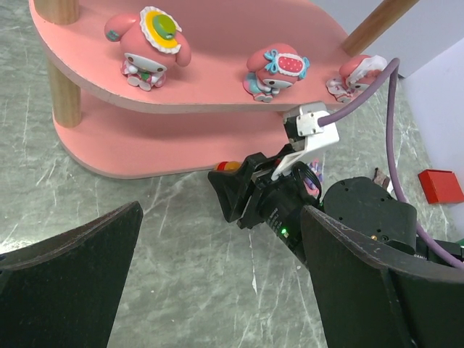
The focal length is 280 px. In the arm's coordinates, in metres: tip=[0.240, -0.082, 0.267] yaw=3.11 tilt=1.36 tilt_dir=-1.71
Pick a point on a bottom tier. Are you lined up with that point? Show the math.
Bottom tier: at (118, 143)
Spot straight below the gripper: (137, 269)
Offset right in the picture ≈ -0.053 m
Offset up in the picture ≈ 0.154 m
Picture right, in the arm's axes = (cos(yaw), sin(yaw)) = (cos(3.11), sin(3.11)) = (-1.000, 0.032)
Picture up, in the arm's axes = (-sin(yaw), cos(yaw)) = (-0.032, -1.000)
Move = offset right × picture right + offset up × picture up = -0.053 × (-1.000, 0.032) + 0.154 × (-0.032, -1.000) = (0.048, -0.156) m
New position = tip + move = (0.240, -0.082) + (0.048, -0.156) = (0.288, -0.238) m
Length of the move = √(0.048² + (-0.156)²) = 0.163 m
Lined up (within 0.02 m)? 0.163 ≥ 0.02, so no
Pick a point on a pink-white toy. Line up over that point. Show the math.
Pink-white toy: at (154, 45)
Spot straight below the gripper: (137, 269)
Offset right in the picture ≈ -0.046 m (as if seen from straight overhead; perspective puts the point's pixel right of the landing spot)
Offset up in the picture ≈ 0.110 m
Picture right, in the arm's axes = (cos(yaw), sin(yaw)) = (cos(3.11), sin(3.11)) = (-1.000, 0.032)
Picture up, in the arm's axes = (-sin(yaw), cos(yaw)) = (-0.032, -1.000)
Move = offset right × picture right + offset up × picture up = -0.046 × (-1.000, 0.032) + 0.110 × (-0.032, -1.000) = (0.042, -0.111) m
New position = tip + move = (0.240, -0.082) + (0.042, -0.111) = (0.282, -0.193) m
Length of the move = √(0.042² + (-0.111)²) = 0.119 m
Already lined up (within 0.02 m)? 0.119 ≥ 0.02, so no
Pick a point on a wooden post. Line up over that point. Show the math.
Wooden post: at (390, 10)
Spot straight below the gripper: (137, 269)
Offset right in the picture ≈ 0.210 m
Offset up in the picture ≈ 0.284 m
Picture right, in the arm's axes = (cos(yaw), sin(yaw)) = (cos(3.11), sin(3.11)) = (-1.000, 0.032)
Picture up, in the arm's axes = (-sin(yaw), cos(yaw)) = (-0.032, -1.000)
Move = offset right × picture right + offset up × picture up = 0.210 × (-1.000, 0.032) + 0.284 × (-0.032, -1.000) = (-0.219, -0.277) m
New position = tip + move = (0.240, -0.082) + (-0.219, -0.277) = (0.021, -0.359) m
Length of the move = √((-0.219)² + (-0.277)²) = 0.353 m
Already lined up (within 0.02 m)? 0.353 ≥ 0.02, so no
